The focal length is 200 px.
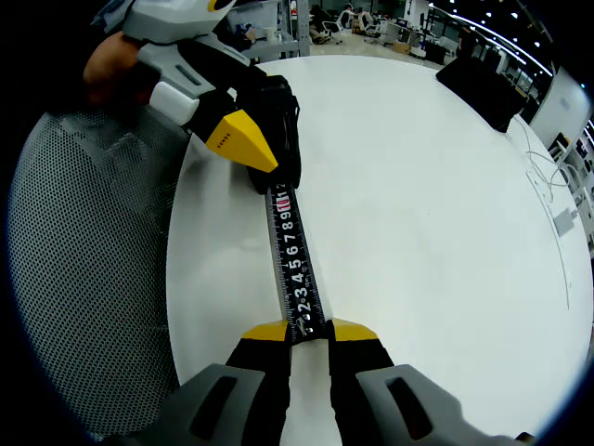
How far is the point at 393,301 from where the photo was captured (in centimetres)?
13.0

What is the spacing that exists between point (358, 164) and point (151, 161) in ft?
0.789

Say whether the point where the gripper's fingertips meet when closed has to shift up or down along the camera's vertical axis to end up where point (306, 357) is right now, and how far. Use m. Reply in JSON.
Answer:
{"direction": "down", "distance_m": 0.028}

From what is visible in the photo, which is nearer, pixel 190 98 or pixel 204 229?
pixel 190 98

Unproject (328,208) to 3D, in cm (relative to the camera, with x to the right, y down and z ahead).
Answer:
(1.9, -1.7, 16.4)

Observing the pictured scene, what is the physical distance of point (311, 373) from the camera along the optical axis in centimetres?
11.1

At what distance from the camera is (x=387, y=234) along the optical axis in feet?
0.502

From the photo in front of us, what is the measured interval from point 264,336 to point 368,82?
1.300 ft

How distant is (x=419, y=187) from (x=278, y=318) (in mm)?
176

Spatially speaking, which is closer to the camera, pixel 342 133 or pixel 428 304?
pixel 428 304

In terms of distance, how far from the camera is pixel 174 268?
146 millimetres

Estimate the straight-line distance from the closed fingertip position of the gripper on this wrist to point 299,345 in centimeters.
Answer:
2.2

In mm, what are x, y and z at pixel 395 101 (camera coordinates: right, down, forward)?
(144, -203, 245)

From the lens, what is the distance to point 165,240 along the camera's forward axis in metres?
0.171

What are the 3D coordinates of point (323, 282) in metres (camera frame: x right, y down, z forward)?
(0.013, 0.039, 0.139)

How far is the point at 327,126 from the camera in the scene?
0.211 metres

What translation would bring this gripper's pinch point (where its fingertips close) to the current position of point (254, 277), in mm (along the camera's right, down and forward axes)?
(-43, -25, 17)

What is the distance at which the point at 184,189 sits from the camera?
0.183 metres

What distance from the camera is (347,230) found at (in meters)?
0.155

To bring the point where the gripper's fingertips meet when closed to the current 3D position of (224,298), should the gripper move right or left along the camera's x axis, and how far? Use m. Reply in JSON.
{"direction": "left", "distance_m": 0.067}

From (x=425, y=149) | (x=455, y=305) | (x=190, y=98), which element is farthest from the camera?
(x=425, y=149)

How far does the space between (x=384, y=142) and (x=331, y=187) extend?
0.095 m

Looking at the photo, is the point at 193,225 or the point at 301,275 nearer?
the point at 301,275

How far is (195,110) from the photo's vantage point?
8.9cm

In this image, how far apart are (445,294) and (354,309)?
0.270 feet

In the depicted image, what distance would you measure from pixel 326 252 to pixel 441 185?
5.84 inches

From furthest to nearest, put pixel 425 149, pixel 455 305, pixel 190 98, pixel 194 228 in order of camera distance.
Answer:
pixel 425 149
pixel 194 228
pixel 455 305
pixel 190 98
